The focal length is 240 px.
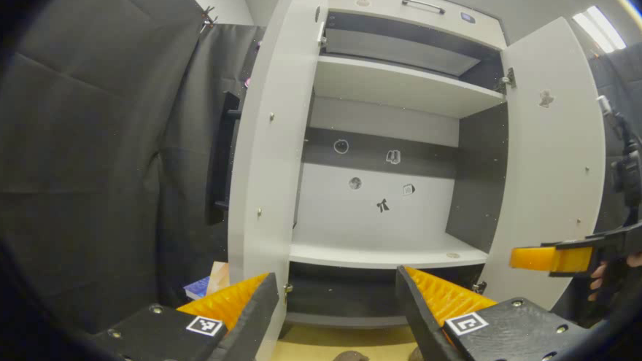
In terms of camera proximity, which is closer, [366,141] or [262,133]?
[262,133]

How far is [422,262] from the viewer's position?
448 millimetres

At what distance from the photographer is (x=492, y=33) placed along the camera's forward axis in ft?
1.312

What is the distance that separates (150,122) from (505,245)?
139.3cm

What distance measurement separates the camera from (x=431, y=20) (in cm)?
41.0

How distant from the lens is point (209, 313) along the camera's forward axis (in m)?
0.092

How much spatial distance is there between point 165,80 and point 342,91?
0.946 metres

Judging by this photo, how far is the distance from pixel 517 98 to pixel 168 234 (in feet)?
4.655

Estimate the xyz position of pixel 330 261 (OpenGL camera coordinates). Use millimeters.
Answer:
(17, -190, -453)

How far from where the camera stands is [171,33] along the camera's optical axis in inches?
31.24

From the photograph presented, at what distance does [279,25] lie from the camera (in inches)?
5.97

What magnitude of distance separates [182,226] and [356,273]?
2.647 ft

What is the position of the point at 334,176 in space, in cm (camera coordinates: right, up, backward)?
(4.0, 1.4, -68.7)

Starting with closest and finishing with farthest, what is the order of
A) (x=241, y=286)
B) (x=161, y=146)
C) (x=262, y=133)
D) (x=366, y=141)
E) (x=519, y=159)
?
(x=241, y=286), (x=262, y=133), (x=519, y=159), (x=366, y=141), (x=161, y=146)

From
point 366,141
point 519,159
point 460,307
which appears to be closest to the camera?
point 460,307

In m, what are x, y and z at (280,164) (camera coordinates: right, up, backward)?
(-0.044, 0.019, -0.248)

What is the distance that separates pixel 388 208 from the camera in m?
0.700

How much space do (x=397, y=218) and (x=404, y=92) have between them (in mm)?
432

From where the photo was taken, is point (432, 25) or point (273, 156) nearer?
point (273, 156)

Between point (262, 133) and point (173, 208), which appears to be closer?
point (262, 133)

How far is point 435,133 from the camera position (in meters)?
0.670

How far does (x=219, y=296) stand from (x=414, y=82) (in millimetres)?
551

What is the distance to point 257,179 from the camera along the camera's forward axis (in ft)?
0.586
